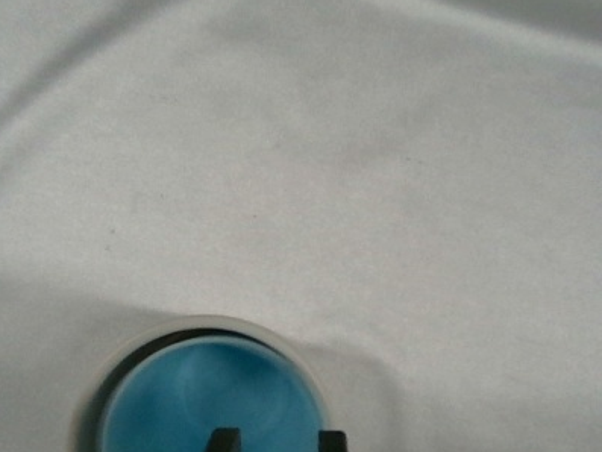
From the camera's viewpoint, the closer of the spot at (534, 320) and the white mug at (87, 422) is the white mug at (87, 422).
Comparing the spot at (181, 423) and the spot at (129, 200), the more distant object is the spot at (129, 200).
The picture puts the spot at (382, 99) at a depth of 309 mm.
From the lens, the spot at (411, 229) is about 301 mm away.
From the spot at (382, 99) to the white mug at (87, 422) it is 208 mm.
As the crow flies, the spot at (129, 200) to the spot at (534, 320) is 215 mm.
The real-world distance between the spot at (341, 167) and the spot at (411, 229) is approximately 48 mm.
